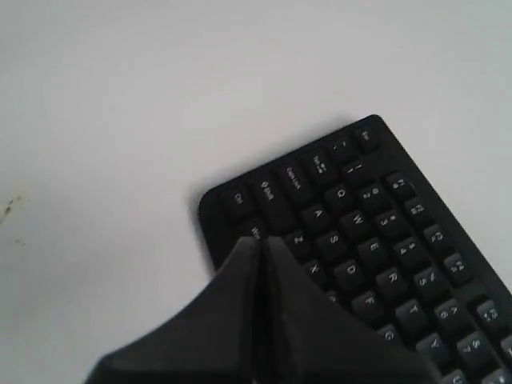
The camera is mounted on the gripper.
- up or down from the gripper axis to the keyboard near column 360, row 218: down
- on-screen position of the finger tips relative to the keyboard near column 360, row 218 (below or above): below
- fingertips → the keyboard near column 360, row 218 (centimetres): 13.5
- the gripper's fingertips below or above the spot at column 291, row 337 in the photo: above
